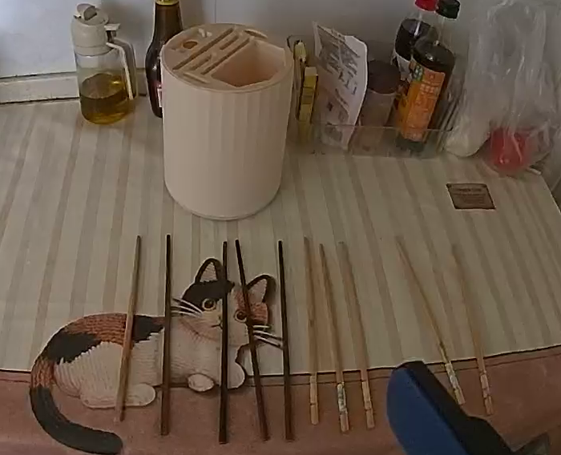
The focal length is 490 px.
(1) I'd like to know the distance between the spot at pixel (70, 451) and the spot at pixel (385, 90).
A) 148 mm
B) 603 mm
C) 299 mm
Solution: B
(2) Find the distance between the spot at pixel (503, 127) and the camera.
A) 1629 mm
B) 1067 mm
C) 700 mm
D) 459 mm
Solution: C
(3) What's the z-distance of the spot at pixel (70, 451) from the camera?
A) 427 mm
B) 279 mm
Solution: A
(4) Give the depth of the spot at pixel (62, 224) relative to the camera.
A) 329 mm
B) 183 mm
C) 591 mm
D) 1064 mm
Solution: C
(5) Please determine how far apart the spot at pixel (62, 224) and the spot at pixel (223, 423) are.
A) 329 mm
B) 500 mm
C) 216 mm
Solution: A
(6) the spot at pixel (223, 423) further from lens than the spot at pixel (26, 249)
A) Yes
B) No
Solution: B
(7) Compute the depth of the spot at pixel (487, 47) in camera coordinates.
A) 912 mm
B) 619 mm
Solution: B
